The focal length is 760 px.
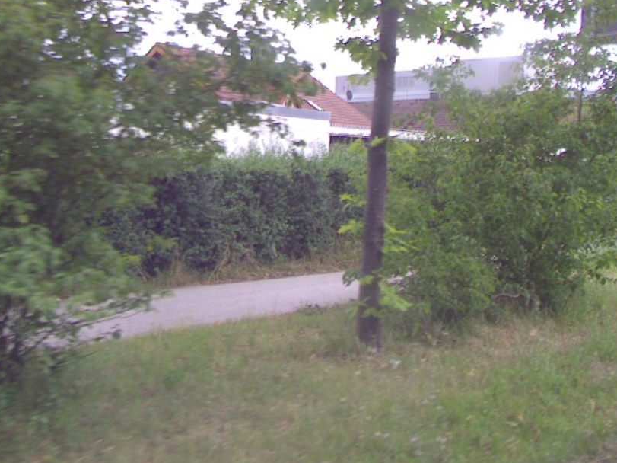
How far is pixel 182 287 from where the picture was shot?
1084cm

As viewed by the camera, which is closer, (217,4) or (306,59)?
(217,4)

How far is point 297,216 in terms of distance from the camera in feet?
43.3

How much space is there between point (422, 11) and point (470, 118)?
1951 mm

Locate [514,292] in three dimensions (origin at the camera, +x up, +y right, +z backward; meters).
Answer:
(-0.54, 1.92, -7.57)

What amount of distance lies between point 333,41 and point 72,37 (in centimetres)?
360

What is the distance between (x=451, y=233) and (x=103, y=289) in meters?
4.84

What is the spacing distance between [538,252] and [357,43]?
2.95m

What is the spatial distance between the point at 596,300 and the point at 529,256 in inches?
36.2

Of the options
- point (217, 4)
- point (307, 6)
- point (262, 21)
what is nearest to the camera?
point (217, 4)

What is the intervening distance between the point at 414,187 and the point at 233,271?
15.1 feet

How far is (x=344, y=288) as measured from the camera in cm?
1086

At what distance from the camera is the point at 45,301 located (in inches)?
367

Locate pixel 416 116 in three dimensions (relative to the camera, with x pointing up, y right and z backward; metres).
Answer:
(1.20, 1.14, -8.30)

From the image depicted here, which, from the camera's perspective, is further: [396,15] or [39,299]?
[39,299]

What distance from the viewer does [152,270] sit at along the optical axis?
11.4 metres

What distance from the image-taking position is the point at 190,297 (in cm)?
979

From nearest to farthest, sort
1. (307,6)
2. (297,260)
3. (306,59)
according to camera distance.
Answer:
(306,59)
(307,6)
(297,260)

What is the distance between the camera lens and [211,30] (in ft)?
11.9

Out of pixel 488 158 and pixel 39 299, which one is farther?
pixel 39 299

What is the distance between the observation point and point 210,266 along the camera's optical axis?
12.1m

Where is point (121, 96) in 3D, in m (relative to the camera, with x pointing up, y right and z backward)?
(0.67, -0.97, -3.77)

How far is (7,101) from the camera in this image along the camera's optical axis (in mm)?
3194
